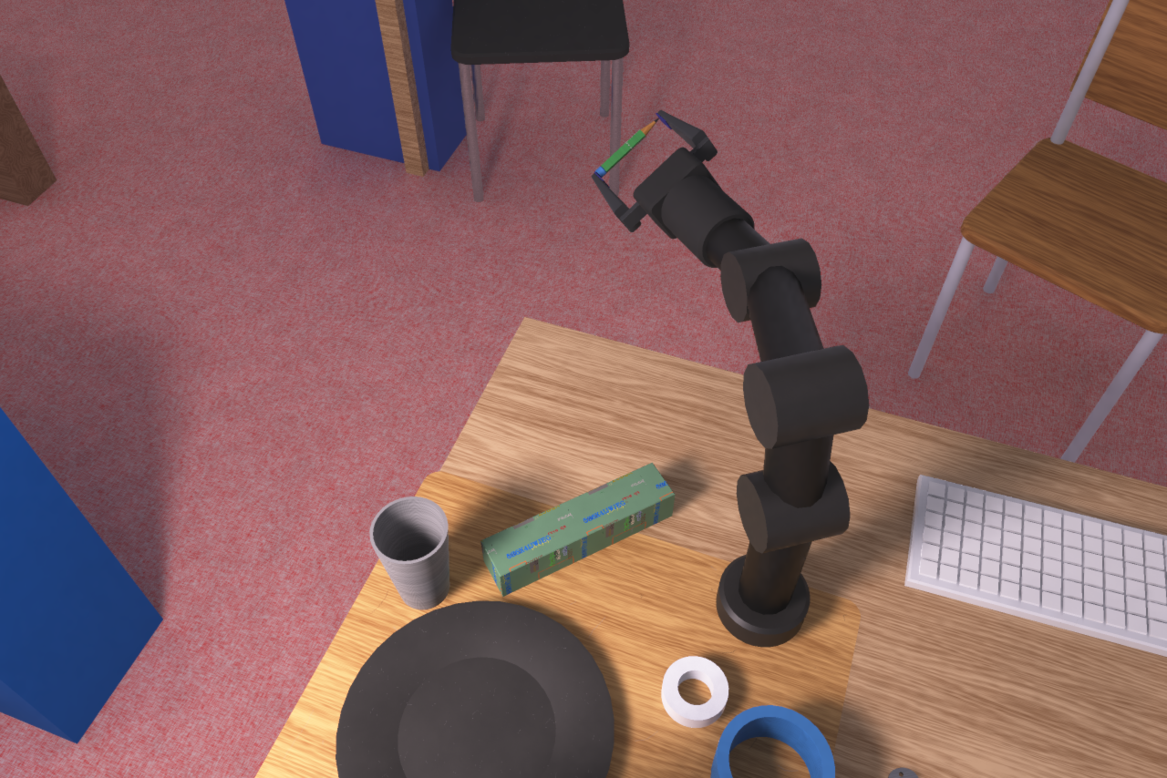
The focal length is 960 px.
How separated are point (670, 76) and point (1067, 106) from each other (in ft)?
4.40

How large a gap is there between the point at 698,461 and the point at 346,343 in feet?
4.93

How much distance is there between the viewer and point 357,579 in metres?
1.94

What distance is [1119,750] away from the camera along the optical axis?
83.3 cm

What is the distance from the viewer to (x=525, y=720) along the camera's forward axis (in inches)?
33.29

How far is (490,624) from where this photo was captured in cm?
89.4

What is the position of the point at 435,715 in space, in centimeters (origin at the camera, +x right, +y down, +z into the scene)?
(-13.1, 29.0, 84.8)

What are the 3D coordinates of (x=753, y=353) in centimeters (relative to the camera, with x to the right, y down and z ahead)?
(41.3, -8.7, 232.0)

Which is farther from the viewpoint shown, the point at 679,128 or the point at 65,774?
the point at 65,774

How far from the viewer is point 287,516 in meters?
2.03

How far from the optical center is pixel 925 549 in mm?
939

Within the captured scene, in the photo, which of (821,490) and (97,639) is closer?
(821,490)

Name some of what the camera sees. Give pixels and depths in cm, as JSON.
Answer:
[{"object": "box", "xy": [577, 528], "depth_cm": 92.5}]

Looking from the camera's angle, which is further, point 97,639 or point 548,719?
point 97,639

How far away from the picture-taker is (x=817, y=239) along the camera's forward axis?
8.458 feet

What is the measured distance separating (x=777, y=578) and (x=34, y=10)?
3580 mm

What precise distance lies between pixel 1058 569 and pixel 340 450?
1.57 metres

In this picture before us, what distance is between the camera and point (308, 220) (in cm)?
262.8
